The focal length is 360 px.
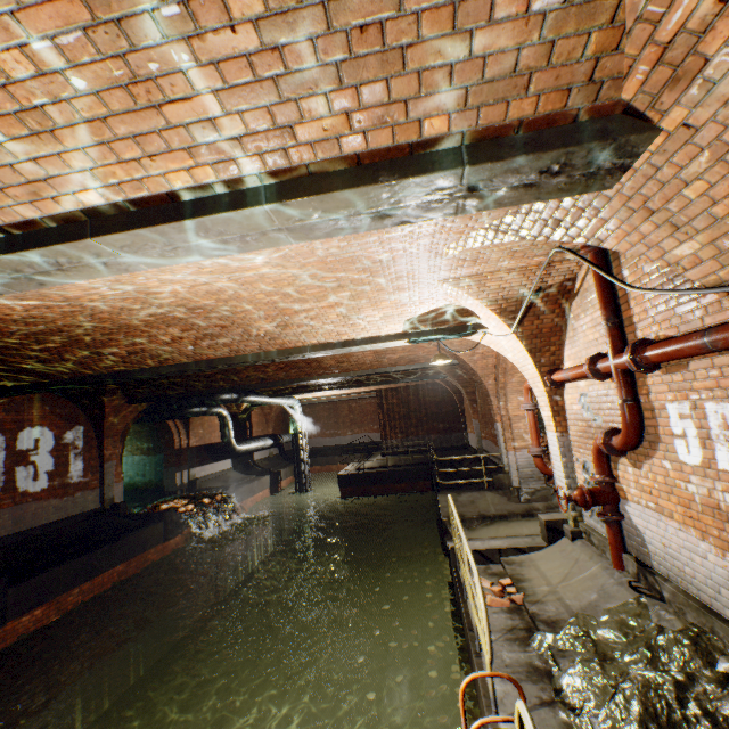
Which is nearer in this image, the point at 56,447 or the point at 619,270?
the point at 619,270

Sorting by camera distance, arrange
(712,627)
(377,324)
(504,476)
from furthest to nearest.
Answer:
(504,476), (377,324), (712,627)

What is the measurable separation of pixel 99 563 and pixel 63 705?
10.0 feet

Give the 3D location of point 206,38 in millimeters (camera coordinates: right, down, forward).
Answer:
(-690, -1427, 1594)

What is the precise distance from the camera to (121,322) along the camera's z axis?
18.9 ft

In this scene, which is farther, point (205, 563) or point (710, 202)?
point (205, 563)

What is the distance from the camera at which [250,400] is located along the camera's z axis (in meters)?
16.3

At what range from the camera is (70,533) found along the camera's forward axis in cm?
1134

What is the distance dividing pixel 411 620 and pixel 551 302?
1359 cm

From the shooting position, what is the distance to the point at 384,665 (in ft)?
39.1

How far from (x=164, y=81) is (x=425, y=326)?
5645 millimetres

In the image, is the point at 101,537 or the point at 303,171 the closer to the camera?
the point at 303,171

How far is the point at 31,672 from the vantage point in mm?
8320

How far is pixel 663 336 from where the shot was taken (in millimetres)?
3768

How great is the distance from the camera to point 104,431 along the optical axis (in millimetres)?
13219

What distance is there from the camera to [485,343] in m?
7.96

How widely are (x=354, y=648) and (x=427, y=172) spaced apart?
15.9 metres

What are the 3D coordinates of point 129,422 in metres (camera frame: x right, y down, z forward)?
(-9.17, 2.24, 14.21)

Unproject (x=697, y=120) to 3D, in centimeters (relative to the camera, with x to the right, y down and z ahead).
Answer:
(171, -125, 187)

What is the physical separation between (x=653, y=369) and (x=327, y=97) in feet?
13.5

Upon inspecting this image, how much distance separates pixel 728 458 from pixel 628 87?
10.3 ft

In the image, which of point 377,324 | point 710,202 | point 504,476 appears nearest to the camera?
point 710,202

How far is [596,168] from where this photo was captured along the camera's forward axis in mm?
2285
